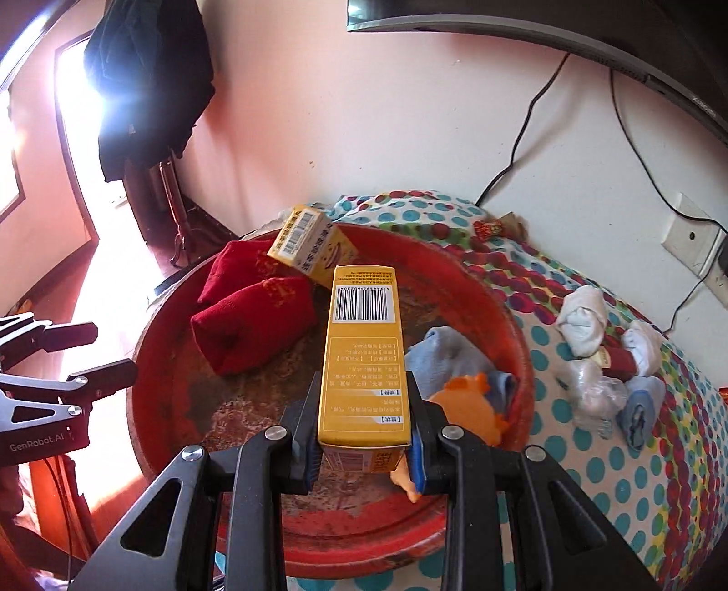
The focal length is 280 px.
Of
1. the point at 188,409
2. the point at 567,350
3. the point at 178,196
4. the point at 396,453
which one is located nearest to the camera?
the point at 396,453

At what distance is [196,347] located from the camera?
0.733 ft

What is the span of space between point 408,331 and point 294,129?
2.099 ft

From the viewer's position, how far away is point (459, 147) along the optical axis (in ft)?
1.20

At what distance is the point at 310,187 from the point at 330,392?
0.71 metres

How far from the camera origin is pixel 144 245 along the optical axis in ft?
4.97

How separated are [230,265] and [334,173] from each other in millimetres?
460

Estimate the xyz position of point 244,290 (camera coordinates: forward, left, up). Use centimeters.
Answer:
(20.0, 9.0, 1.4)

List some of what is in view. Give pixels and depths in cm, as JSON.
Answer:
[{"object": "pale blue cloth", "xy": [451, 359], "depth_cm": 18.1}, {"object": "rubbery toy", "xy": [473, 405], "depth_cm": 14.2}, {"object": "long yellow cardboard box", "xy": [364, 355], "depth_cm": 9.6}]

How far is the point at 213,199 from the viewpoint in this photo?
1.34m

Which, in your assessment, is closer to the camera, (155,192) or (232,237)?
(232,237)

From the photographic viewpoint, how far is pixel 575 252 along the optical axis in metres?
0.32

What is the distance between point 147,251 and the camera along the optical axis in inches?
57.23

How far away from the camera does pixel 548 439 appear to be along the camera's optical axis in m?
0.17

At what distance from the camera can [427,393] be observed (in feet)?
0.58

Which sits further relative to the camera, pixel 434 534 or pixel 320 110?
pixel 320 110

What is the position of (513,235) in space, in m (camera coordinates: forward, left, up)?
(0.370, -0.229, 0.112)

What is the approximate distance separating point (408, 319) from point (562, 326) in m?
0.17
